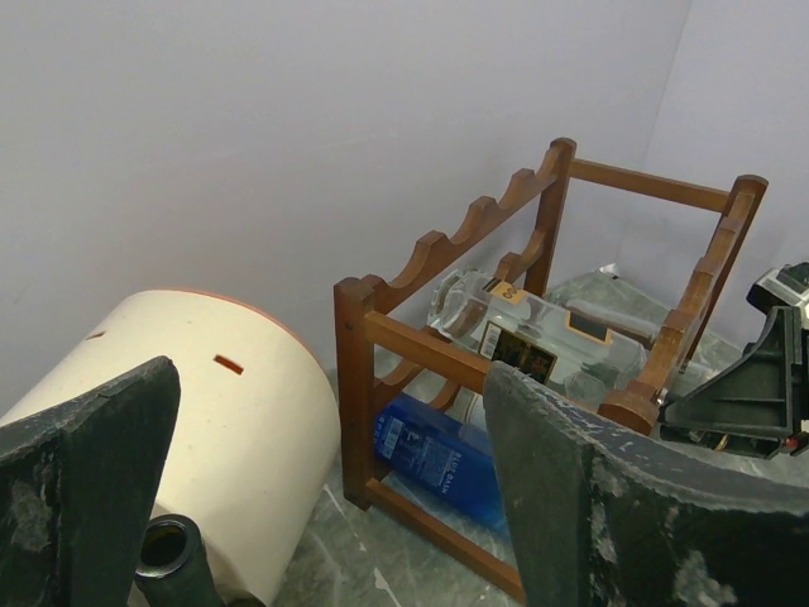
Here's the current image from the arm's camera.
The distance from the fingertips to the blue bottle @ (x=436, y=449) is 15 in.
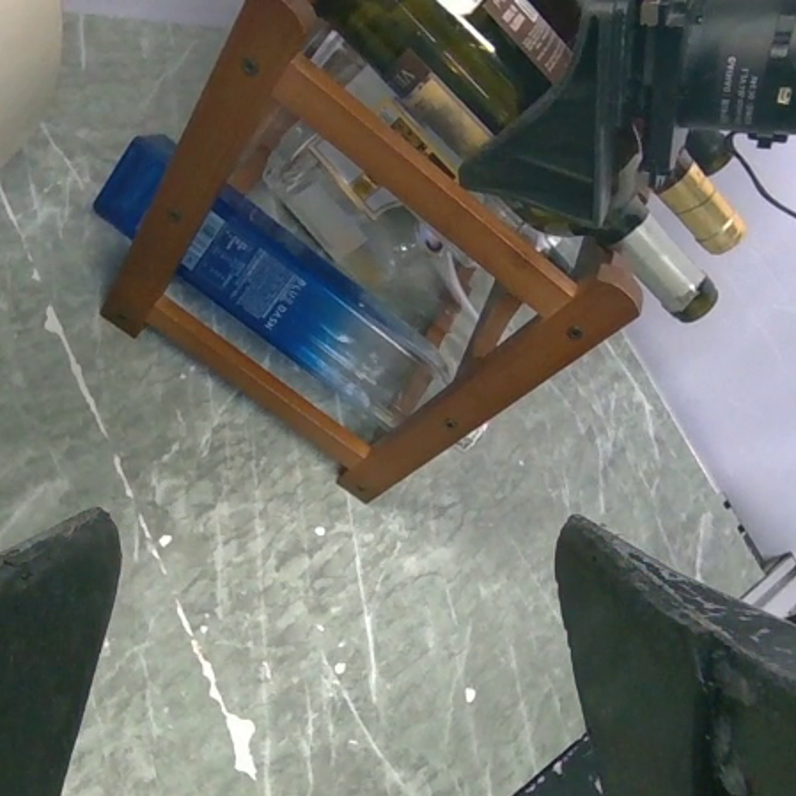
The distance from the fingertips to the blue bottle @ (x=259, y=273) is 15 in.
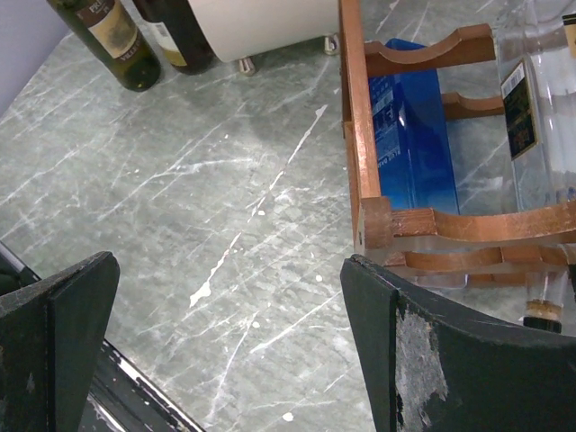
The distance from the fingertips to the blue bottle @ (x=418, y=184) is 12 in.
